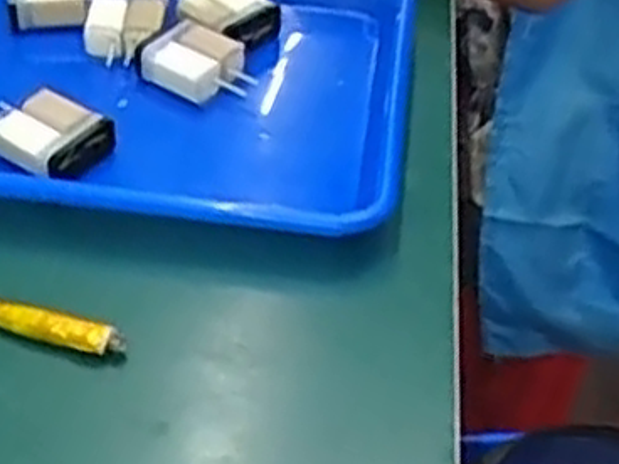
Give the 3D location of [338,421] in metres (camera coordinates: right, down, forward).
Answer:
(0.014, 0.088, 0.507)

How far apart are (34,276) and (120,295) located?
0.145 ft

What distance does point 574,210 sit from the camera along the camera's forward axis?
96.4cm

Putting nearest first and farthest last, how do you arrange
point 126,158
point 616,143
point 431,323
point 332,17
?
point 431,323 < point 126,158 < point 332,17 < point 616,143

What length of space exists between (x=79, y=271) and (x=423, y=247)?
0.611 ft

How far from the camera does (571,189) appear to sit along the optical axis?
952 millimetres

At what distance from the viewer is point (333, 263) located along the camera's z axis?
1.913ft

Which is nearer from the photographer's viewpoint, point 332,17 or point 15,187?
point 15,187

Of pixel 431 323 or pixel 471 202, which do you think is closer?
pixel 431 323

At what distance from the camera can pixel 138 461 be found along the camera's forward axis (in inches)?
19.22

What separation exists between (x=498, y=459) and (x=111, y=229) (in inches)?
16.26

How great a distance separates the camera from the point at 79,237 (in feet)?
1.898

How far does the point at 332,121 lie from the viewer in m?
0.670

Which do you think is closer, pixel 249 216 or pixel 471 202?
pixel 249 216

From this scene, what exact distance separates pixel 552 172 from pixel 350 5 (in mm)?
296

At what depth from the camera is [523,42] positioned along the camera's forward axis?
2.921ft

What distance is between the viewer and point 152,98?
0.666 m

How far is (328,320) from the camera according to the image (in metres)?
0.560

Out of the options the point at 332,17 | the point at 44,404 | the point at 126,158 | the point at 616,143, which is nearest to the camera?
the point at 44,404

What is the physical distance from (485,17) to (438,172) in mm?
492

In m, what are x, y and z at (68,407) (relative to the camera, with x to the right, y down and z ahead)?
(-0.110, 0.081, 0.504)

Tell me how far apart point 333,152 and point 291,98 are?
0.052 m

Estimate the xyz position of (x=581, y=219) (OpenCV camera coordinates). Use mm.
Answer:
(240, -11, 968)
